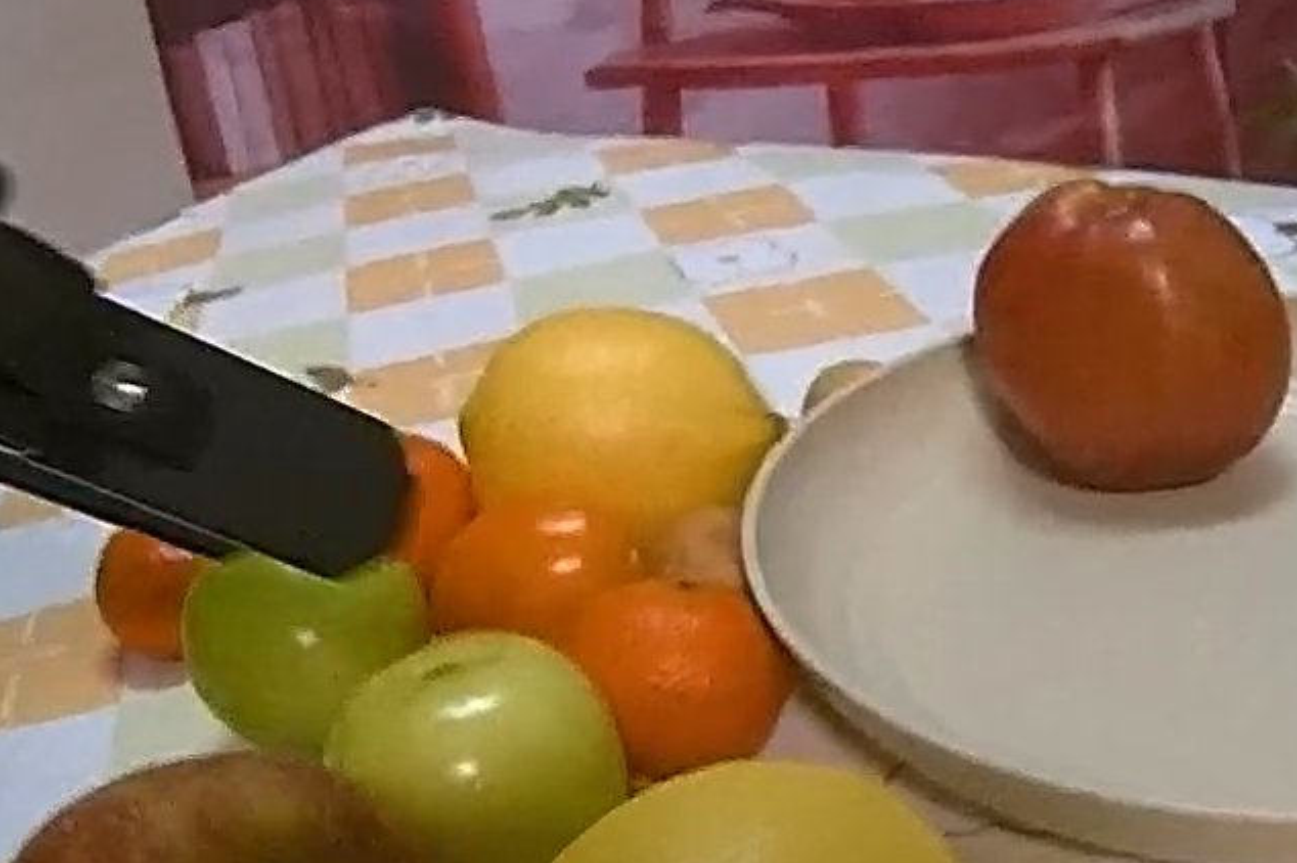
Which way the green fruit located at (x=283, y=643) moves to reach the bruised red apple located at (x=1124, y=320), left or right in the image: right.
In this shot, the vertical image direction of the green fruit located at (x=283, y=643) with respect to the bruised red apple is down.
